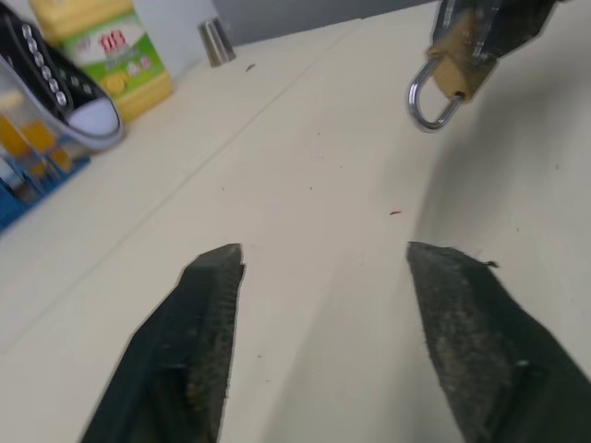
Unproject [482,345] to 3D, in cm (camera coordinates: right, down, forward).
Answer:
(3.4, 2.2, 6.5)

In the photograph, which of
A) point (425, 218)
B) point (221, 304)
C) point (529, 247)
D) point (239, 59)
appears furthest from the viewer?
point (239, 59)

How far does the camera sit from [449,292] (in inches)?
3.05

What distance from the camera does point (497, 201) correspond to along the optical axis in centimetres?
19.7

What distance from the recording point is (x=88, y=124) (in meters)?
0.555

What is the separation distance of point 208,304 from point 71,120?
588 mm

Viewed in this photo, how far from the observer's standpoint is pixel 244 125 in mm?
424

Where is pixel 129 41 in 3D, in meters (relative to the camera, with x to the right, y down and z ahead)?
(-0.264, -0.294, 0.583)

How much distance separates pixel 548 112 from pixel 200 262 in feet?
0.853

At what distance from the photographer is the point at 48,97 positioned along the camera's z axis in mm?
515

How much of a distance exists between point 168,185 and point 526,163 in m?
0.317

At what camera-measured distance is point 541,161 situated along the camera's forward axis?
209 mm

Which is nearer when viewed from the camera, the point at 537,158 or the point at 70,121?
the point at 537,158

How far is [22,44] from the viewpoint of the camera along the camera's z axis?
19.14 inches

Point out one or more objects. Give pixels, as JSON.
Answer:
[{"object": "silvery shackle", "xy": [431, 101]}]

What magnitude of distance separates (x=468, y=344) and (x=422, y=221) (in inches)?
5.68

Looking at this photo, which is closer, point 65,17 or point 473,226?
point 473,226

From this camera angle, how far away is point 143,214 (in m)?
0.352
